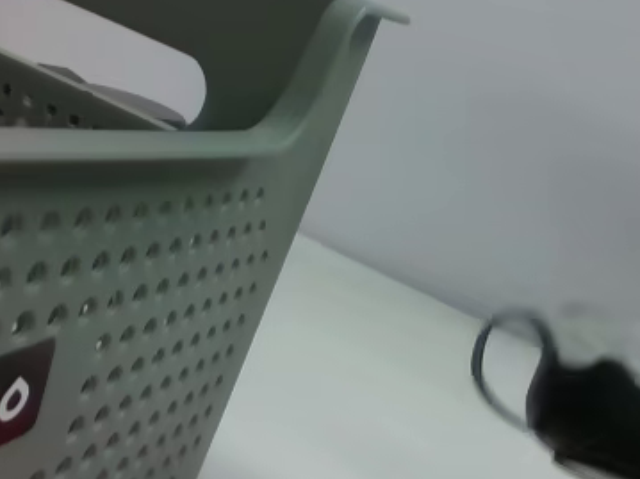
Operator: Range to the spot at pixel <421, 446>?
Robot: 54.0 cm
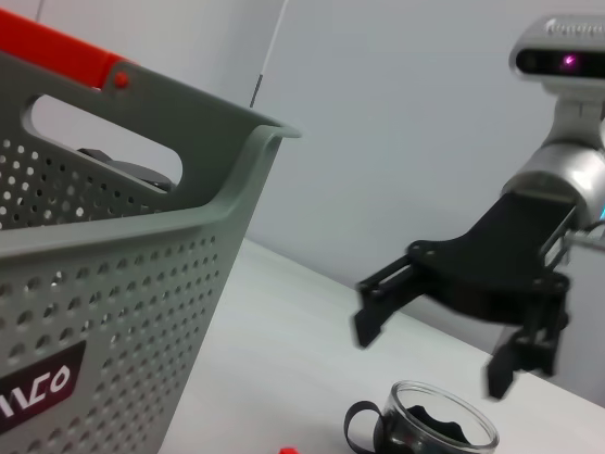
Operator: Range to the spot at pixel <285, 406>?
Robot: 47.4 cm
